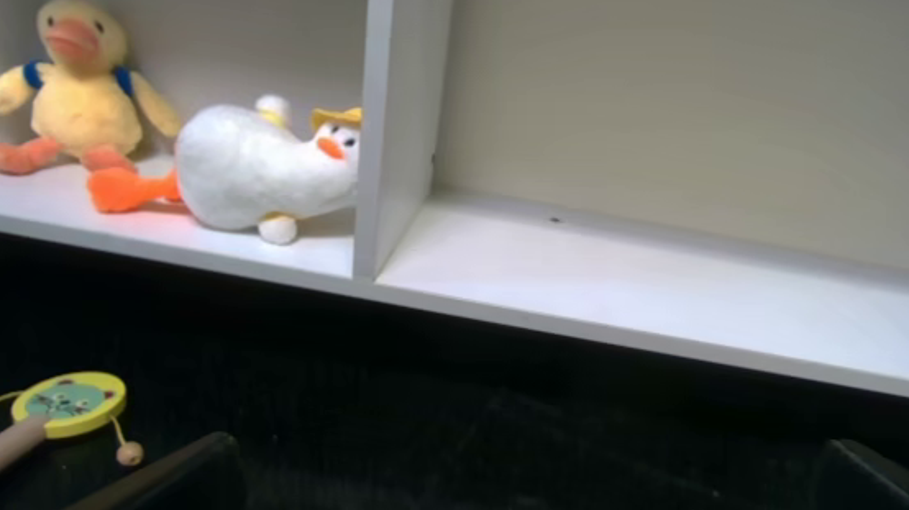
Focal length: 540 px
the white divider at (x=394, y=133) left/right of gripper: left
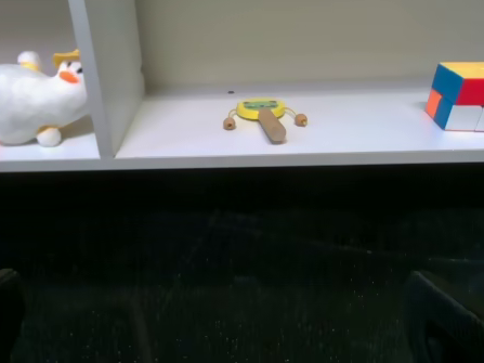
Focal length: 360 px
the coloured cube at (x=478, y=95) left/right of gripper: right
